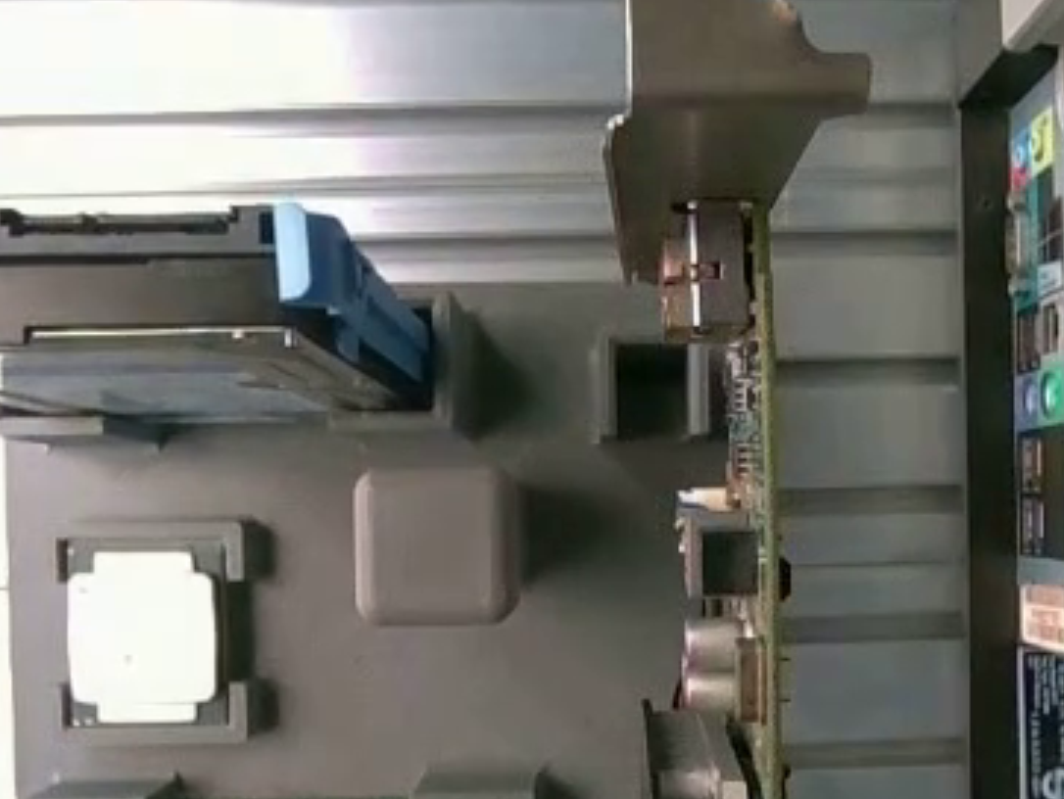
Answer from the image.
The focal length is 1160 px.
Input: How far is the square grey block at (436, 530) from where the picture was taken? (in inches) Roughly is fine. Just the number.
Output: 8
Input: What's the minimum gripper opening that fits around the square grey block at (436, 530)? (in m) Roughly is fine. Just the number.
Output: 0.03
